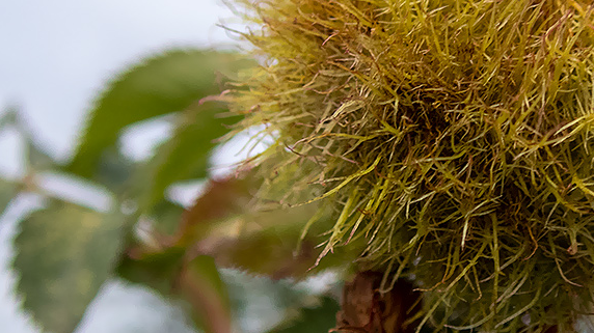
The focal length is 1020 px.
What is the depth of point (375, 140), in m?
0.087
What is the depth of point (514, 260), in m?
0.085
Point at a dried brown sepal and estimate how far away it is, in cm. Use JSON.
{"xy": [382, 322], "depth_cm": 9.0}
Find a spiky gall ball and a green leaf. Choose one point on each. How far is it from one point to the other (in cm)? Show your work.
Spiky gall ball: at (507, 74), depth ≈ 8.4 cm
Green leaf: at (153, 98), depth ≈ 13.4 cm
Gap in the image plane ≈ 4.2 cm
Depth gap = 13.4 − 8.4 = 5.0 cm
Straight-line distance = √(gap in the image plane² + depth gap²) = √(4.2² + 5.0²) = 6.5 cm
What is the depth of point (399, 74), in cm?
8.4
